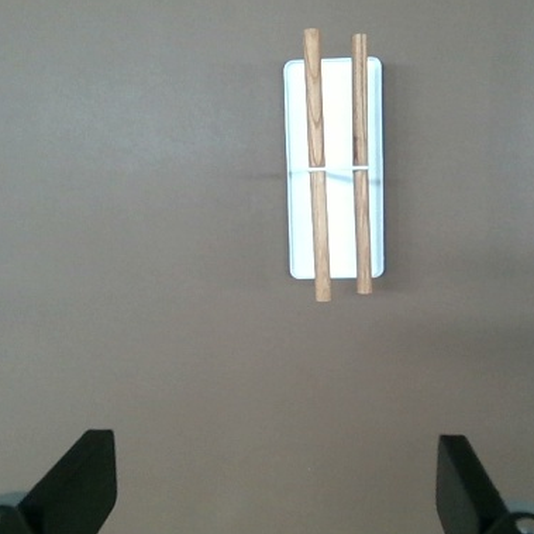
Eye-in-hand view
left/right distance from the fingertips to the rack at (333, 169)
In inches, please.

1.2 to the right

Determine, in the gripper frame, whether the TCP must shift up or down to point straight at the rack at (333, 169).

up

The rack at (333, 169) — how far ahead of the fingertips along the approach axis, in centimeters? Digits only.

39.1

